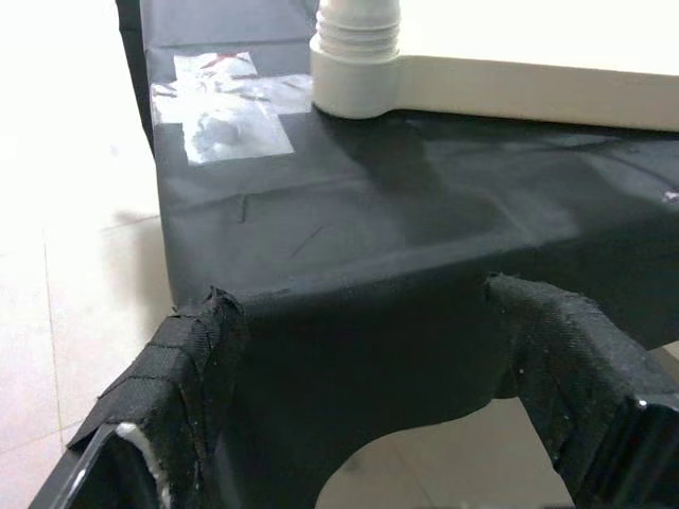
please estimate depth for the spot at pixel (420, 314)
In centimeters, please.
19.2 centimeters.
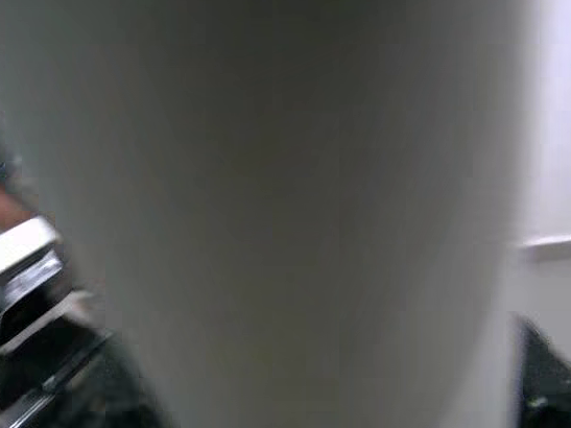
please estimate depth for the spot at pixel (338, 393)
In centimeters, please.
5.9 centimeters.
